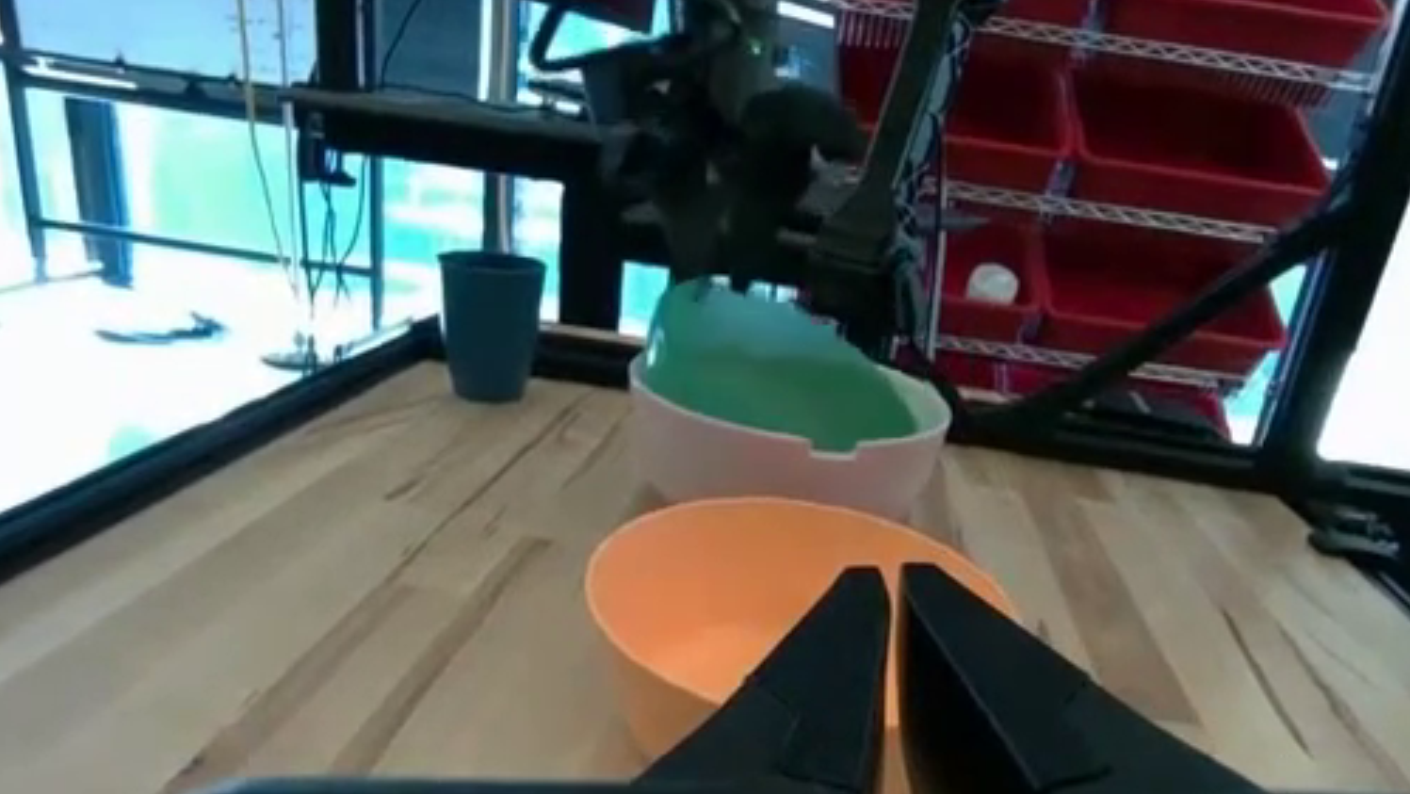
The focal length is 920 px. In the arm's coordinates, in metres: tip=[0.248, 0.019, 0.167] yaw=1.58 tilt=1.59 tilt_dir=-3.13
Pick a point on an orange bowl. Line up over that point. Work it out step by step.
Orange bowl: at (710, 575)
Where the gripper would land: below the picture
Error right in the picture ≈ -0.032 m
Error up in the picture ≈ 0.279 m
Picture right, in the arm's axes = (cos(yaw), sin(yaw)) = (cos(1.58), sin(1.58)) = (-0.009, 1.000)
Picture up, in the arm's axes = (-sin(yaw), cos(yaw)) = (-1.000, -0.009)
Move = error right * picture right + error up * picture up = -0.032 * (-0.009, 1.000) + 0.279 * (-1.000, -0.009) = (-0.279, -0.035) m
New position = tip + move = (0.248, 0.019) + (-0.279, -0.035) = (-0.031, -0.016) m
Distance to move = sqrt((-0.279)^2 + (-0.035)^2) = 0.281 m
Lined up already (within 0.02 m)? 0.281 >= 0.02, so no
